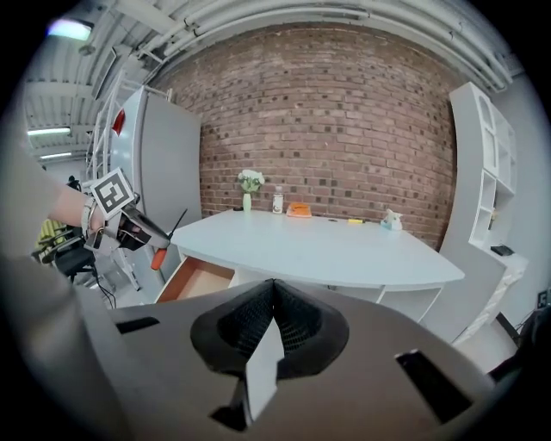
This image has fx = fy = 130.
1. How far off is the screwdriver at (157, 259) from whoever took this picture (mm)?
228
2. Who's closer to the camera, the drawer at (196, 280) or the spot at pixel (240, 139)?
drawer at (196, 280)
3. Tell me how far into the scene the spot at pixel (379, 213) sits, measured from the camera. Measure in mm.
763
